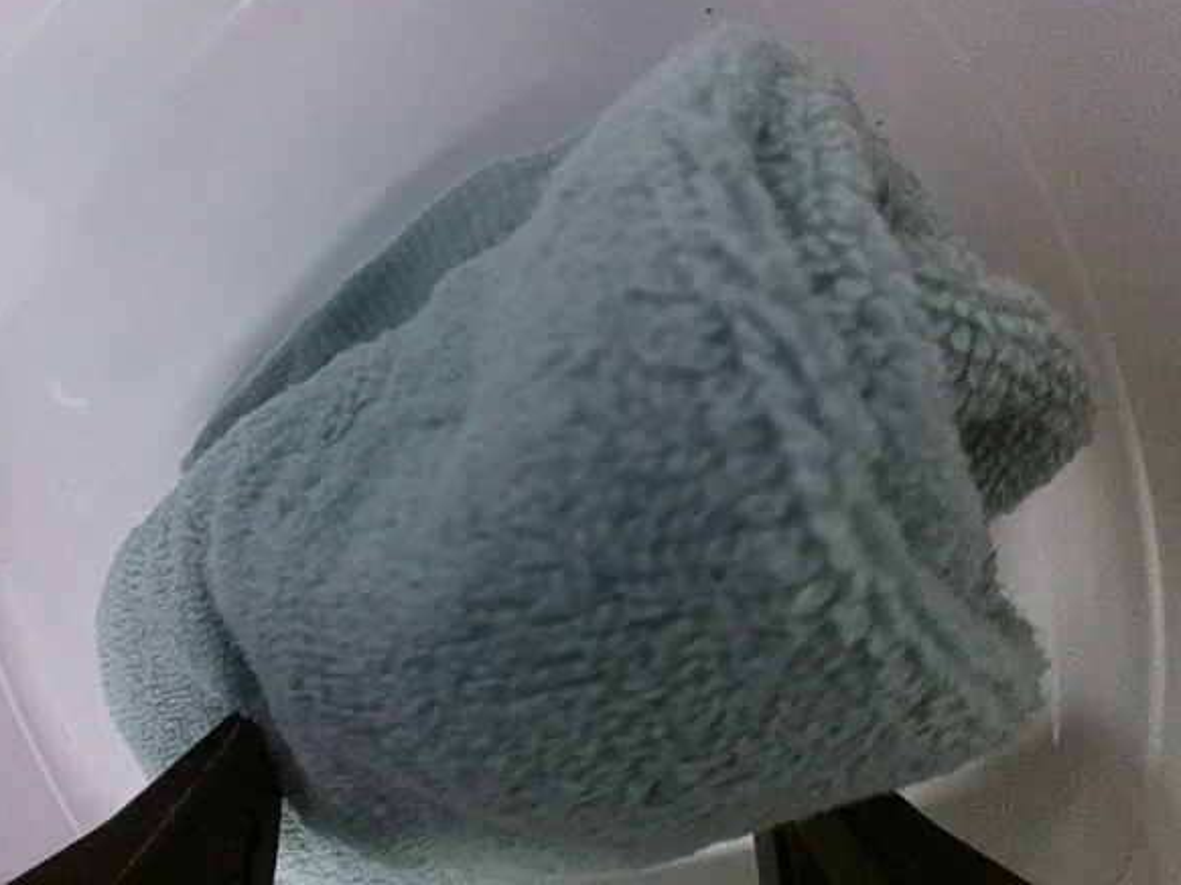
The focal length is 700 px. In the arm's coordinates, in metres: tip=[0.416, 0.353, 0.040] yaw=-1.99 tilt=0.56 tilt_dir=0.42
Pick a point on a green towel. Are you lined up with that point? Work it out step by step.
Green towel: at (583, 559)
Going straight down, the gripper lands at: (515, 752)
Error right in the picture ≈ 0.020 m
Error up in the picture ≈ 0.042 m
Picture right, in the arm's axes = (cos(yaw), sin(yaw)) = (cos(-1.99), sin(-1.99)) = (-0.407, -0.913)
Picture up, in the arm's axes = (-sin(yaw), cos(yaw)) = (0.913, -0.407)
Move = error right × picture right + error up × picture up = 0.020 × (-0.407, -0.913) + 0.042 × (0.913, -0.407) = (0.030, -0.035) m
Target = tip + move = (0.416, 0.353) + (0.030, -0.035) = (0.446, 0.318) m
Length of the move = √(0.030² + (-0.035)²) = 0.046 m
Lined up (within 0.02 m)? 0.046 ≥ 0.02, so no
